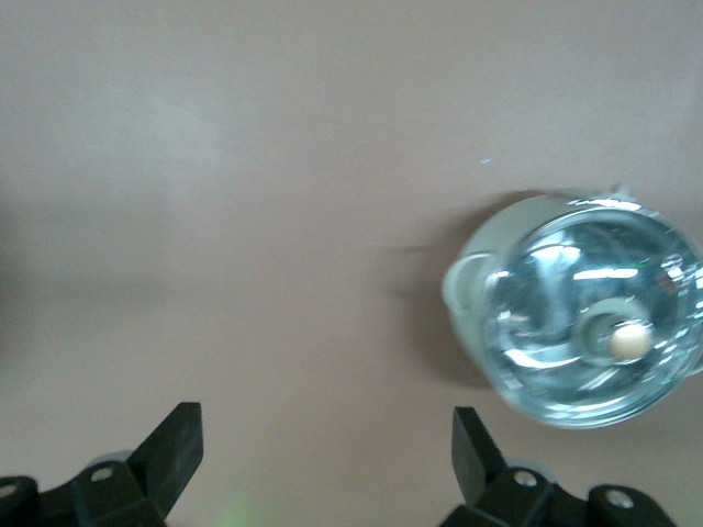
- the spot at pixel (x=299, y=181) distance from lens: 53.6 cm
- depth at the spot at pixel (x=510, y=228): 45.3 cm
- depth at the spot at pixel (x=436, y=502): 63.9 cm
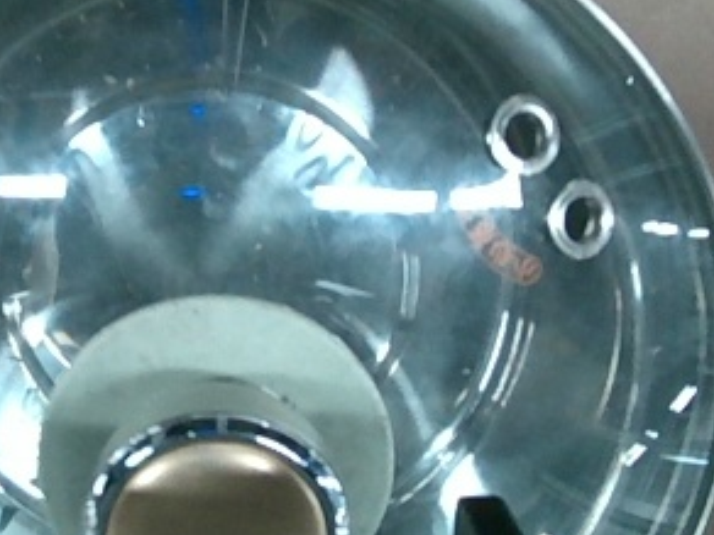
- the spot at pixel (x=619, y=140) distance from lens: 21.5 cm
- depth at the spot at pixel (x=436, y=13): 21.1 cm
- depth at the spot at pixel (x=668, y=74): 34.4 cm
